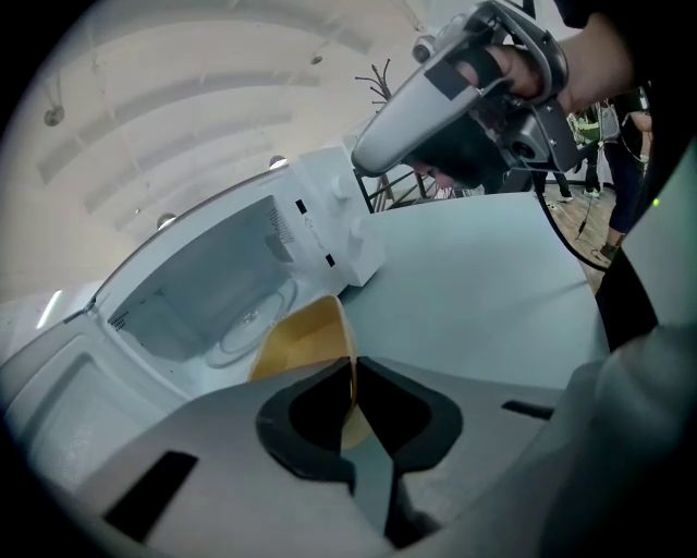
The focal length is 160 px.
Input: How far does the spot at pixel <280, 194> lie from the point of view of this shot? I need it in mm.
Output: About 218 millimeters.
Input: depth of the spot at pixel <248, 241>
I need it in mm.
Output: About 407 millimeters.
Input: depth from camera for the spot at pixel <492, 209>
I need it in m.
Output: About 0.382 meters.
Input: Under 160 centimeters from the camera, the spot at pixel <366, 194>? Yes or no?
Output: Yes.
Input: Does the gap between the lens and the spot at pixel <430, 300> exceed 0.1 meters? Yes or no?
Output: Yes.
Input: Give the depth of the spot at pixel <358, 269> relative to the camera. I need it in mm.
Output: About 297 millimeters.
